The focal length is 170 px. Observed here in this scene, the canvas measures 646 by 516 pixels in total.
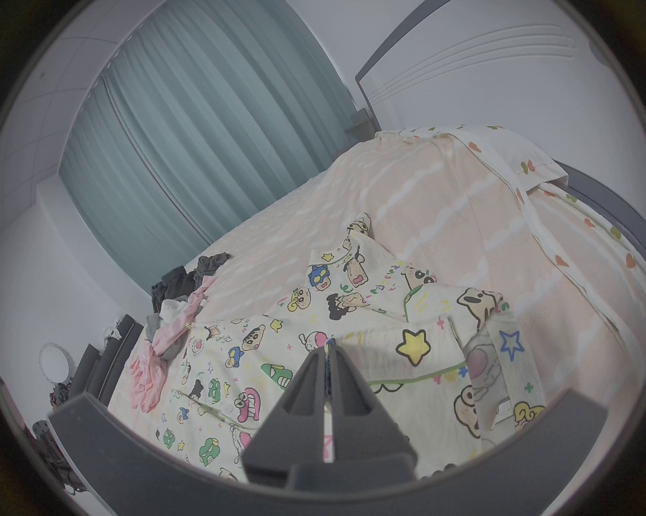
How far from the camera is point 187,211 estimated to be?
1332 millimetres

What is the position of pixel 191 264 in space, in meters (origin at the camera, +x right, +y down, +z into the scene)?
(-1.050, 0.051, 1.192)

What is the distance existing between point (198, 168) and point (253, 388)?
1.631m

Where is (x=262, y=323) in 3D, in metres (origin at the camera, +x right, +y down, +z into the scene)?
(-0.096, 0.104, 0.263)

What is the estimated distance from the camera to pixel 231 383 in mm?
204

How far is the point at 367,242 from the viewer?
22.0 centimetres

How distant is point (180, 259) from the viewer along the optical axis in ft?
5.067

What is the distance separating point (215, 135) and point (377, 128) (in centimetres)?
120.0

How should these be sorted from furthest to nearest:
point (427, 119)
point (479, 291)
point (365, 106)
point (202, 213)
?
point (202, 213), point (365, 106), point (427, 119), point (479, 291)

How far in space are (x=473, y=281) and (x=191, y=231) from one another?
193.6 cm

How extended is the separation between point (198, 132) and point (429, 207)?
1655 millimetres

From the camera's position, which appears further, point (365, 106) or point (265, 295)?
point (365, 106)

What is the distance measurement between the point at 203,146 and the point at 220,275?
1199 mm

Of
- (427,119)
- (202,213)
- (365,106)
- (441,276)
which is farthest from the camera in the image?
(202,213)

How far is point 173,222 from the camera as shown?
1342mm

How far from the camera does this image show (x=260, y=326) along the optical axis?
262mm

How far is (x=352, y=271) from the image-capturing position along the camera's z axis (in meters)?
0.212

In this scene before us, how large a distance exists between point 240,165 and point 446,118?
4.515ft

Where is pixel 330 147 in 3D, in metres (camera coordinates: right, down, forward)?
(0.063, -0.920, 1.294)

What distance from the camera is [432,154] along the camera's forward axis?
22.8cm

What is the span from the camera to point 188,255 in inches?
60.63

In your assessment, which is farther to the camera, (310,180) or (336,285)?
(310,180)

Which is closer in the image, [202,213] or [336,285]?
[336,285]
